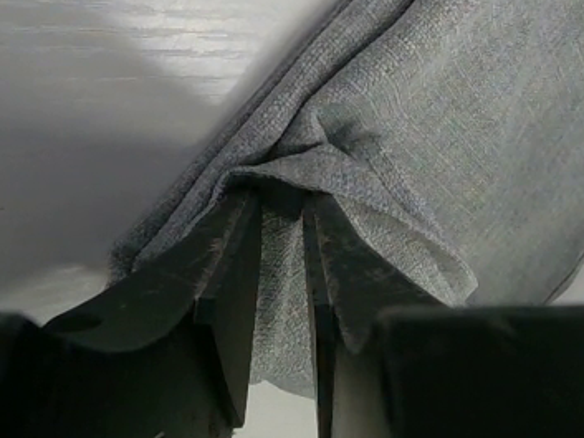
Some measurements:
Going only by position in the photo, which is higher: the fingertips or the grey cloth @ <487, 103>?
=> the grey cloth @ <487, 103>
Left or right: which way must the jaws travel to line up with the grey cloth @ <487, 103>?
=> right
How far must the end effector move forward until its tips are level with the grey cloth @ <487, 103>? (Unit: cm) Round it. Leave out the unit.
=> 5
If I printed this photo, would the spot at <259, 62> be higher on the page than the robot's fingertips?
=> yes
